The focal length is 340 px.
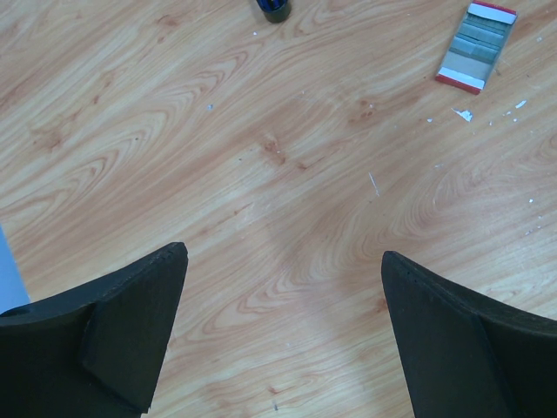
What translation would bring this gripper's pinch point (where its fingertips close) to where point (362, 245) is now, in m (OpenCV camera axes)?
(0.070, 0.010, 0.149)

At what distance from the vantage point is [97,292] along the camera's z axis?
9.0 cm

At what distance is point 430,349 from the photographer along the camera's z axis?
3.85 inches

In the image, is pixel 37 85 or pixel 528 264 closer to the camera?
pixel 528 264

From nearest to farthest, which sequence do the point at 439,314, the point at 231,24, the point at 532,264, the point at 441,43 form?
the point at 439,314 → the point at 532,264 → the point at 441,43 → the point at 231,24

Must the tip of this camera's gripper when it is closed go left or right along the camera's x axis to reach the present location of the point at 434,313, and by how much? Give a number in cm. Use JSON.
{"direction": "right", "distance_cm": 4.3}

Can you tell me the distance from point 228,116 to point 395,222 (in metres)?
0.186

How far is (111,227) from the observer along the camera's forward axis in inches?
14.04

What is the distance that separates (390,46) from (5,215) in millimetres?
453

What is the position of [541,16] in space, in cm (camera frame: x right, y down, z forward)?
(20.9, -15.9, 27.3)

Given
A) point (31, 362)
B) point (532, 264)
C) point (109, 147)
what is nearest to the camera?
point (31, 362)

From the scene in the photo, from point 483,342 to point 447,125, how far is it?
25.5 centimetres

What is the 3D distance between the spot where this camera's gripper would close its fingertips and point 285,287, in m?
0.171

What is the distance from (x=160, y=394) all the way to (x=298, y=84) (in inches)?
13.06

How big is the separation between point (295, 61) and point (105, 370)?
30.0cm

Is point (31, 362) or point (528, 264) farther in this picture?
point (528, 264)

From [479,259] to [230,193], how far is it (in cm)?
22.5

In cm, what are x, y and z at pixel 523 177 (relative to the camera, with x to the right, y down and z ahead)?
(19.4, -2.8, 27.1)

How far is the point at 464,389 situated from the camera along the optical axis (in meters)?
0.079

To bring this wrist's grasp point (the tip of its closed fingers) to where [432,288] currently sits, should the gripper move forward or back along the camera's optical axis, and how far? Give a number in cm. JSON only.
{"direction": "back", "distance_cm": 5.1}

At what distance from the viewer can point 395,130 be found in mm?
295

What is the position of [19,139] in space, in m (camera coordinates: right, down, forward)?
(-0.306, -0.084, 0.388)

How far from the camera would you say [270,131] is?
32.1 centimetres

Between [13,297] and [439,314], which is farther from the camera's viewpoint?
[13,297]

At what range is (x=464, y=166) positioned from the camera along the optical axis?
0.282m

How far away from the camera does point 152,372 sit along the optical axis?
0.115m

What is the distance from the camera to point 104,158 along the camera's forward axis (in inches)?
14.23
